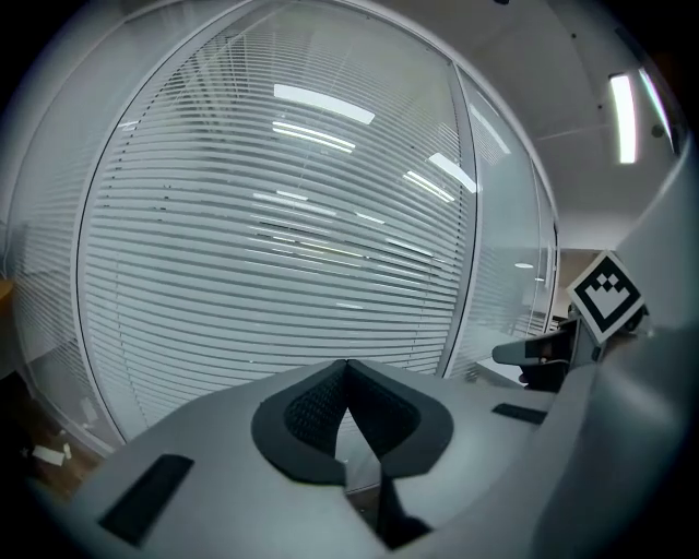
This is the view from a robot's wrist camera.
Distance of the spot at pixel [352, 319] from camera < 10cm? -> No
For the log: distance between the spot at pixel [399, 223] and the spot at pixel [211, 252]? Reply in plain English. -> Taking depth into account, the spot at pixel [399, 223] and the spot at pixel [211, 252] are 38.3cm apart.
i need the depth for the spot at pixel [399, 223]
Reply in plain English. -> The depth of the spot at pixel [399, 223] is 35.8cm.
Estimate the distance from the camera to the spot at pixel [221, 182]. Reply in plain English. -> Measured from the camera, the spot at pixel [221, 182] is 22.7cm away.
